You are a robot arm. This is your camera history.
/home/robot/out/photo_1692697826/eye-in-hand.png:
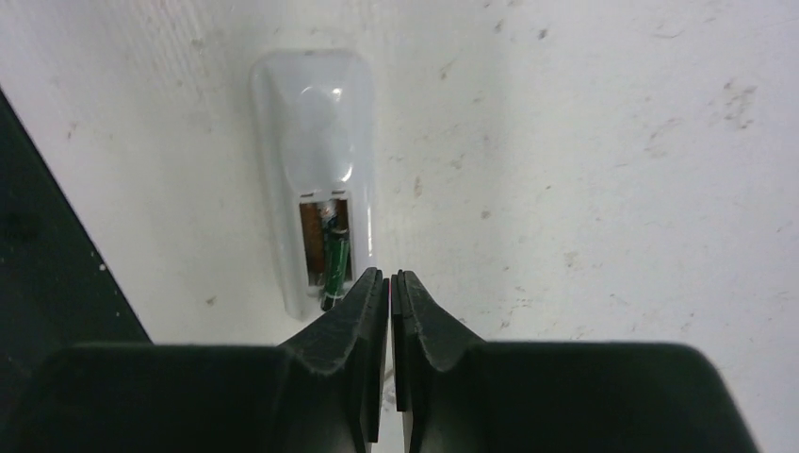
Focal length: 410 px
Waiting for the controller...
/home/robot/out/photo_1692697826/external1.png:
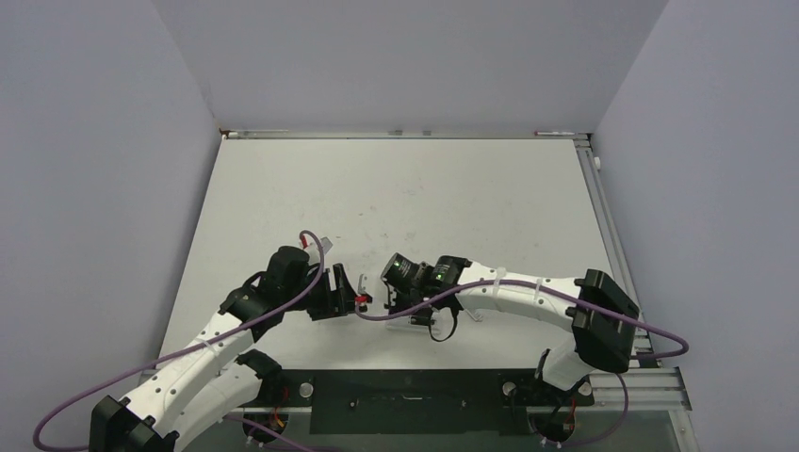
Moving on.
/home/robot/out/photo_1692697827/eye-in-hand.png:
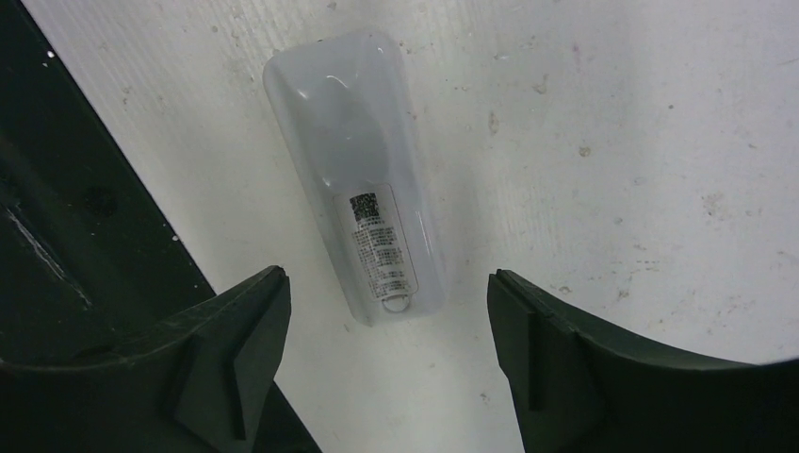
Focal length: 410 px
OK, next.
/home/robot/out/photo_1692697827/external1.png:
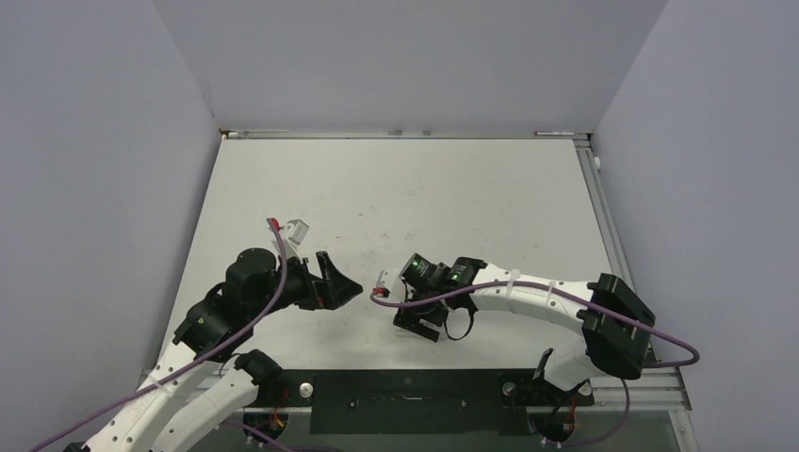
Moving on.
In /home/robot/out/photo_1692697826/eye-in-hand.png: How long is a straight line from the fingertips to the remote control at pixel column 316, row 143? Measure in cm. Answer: approximately 6.2 cm
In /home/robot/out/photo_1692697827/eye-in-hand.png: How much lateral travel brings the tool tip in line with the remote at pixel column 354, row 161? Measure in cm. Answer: left: 1.3 cm
